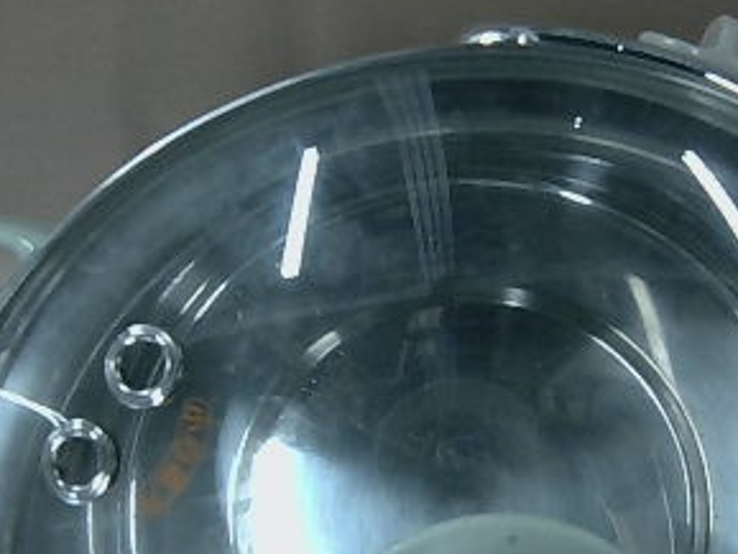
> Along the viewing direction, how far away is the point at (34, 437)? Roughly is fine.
10 inches from the camera.
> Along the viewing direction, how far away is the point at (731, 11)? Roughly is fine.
14 inches from the camera.
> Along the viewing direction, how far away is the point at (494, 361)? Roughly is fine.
12 inches from the camera.
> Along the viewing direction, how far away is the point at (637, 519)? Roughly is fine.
12 inches from the camera.
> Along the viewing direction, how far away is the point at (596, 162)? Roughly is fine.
10 inches from the camera.
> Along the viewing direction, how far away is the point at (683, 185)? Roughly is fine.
10 inches from the camera.
